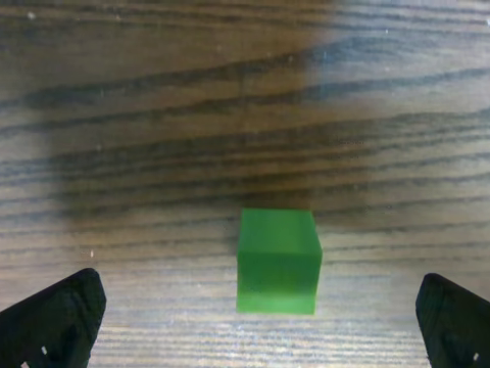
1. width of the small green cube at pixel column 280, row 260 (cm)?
around 2.5 cm
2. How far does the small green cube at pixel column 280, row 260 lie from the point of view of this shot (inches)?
around 4.0 in
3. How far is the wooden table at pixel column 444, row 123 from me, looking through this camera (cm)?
around 11.0 cm
